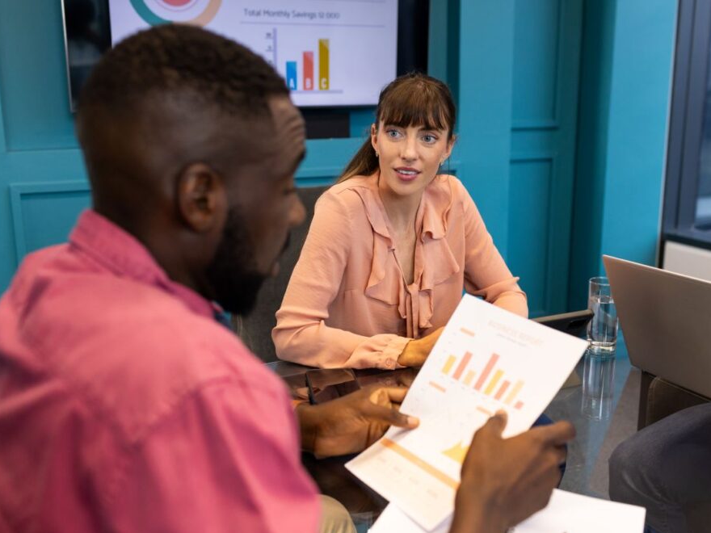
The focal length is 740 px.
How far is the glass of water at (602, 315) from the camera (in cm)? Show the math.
Endpoints: (602, 276), (602, 354)
Actual size ~ 18.3 cm
Apparent size = 354 - 276 = 78 px
Depth = focal length * actual size / apparent size = 740 * 18.3 / 78 = 173.6 cm
